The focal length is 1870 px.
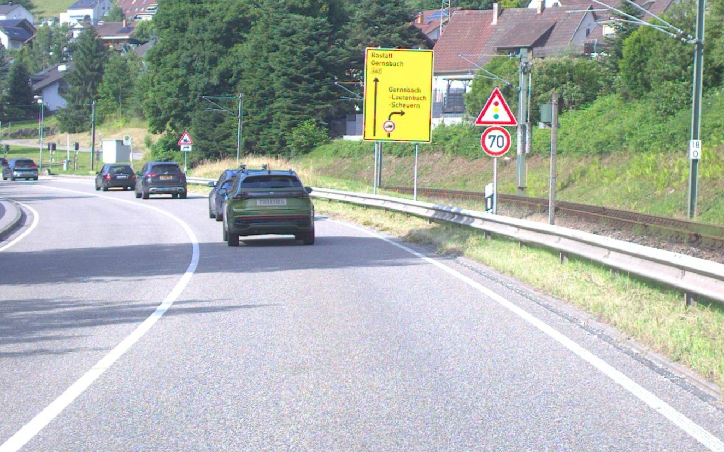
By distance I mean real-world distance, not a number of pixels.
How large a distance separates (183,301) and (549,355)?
268 inches

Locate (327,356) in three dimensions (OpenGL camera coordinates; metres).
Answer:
(-0.27, -1.00, -14.46)

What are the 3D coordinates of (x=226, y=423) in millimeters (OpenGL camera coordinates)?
(-780, -1128, -10779)

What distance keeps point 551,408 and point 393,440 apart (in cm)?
160

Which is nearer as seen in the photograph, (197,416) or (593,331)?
(197,416)

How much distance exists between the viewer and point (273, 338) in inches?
629

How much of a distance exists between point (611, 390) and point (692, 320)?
2920 millimetres

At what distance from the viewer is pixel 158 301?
20.3 m

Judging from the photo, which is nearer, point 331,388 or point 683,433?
point 683,433

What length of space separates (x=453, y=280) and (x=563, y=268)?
5.40ft

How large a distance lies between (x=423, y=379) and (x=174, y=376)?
177cm

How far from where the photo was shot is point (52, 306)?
19.7 metres

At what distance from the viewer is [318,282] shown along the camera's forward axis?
900 inches

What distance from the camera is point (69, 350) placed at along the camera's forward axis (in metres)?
15.0

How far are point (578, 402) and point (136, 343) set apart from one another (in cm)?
512

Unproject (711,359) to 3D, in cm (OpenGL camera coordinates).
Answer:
(248, -94, -1326)

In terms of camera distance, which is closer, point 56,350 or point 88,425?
point 88,425

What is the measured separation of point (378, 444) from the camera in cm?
997

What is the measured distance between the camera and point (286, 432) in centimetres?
1035

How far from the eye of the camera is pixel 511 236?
30.0 metres

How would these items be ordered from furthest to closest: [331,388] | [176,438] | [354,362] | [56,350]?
[56,350] > [354,362] > [331,388] > [176,438]

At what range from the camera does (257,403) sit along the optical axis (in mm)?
11658

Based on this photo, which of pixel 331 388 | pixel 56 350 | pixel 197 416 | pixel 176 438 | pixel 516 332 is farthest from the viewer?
pixel 516 332
